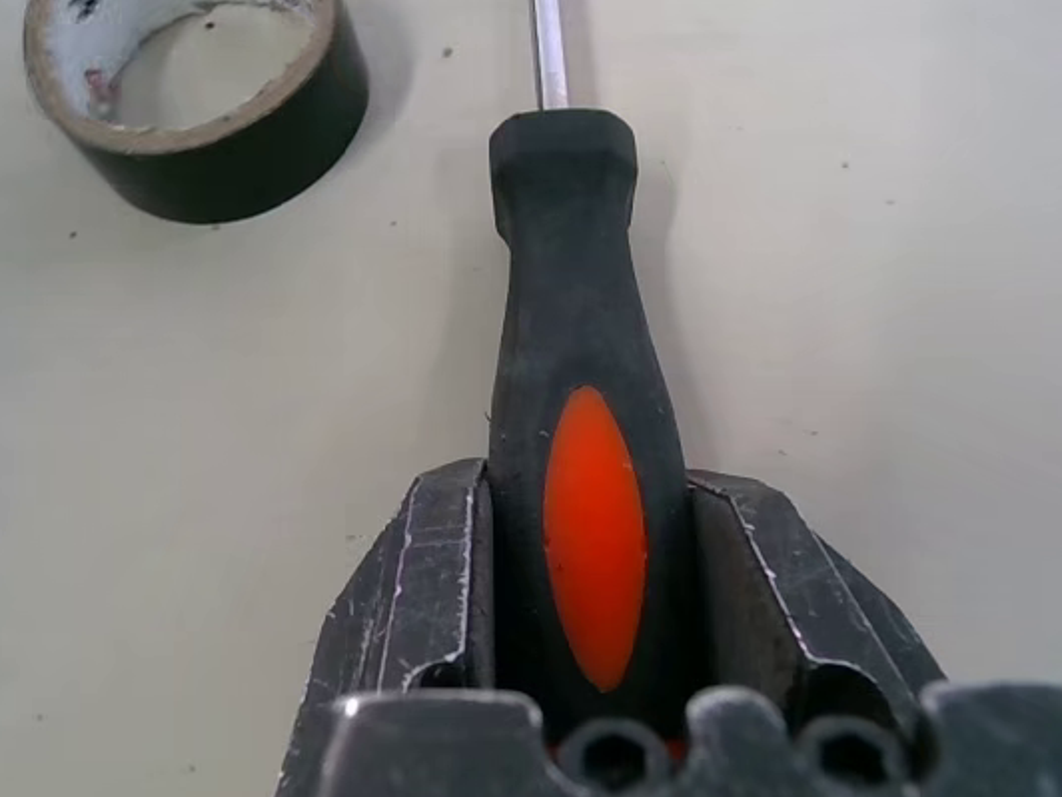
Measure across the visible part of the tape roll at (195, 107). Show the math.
Real span ≈ 4.6 cm
Endpoints: (44, 107), (364, 107)
Span in the image = 364 - 44 = 320 px
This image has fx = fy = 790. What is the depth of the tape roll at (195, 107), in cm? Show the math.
Depth = focal length * real span / span in the image = 790 * 4.6 / 320 = 11.4 cm
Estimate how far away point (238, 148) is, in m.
0.114
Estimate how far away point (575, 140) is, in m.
0.102
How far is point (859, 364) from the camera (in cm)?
11.1
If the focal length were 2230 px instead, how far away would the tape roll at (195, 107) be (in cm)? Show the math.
Depth = focal length * real span / span in the image = 2230 * 4.6 / 320 = 32.1 cm
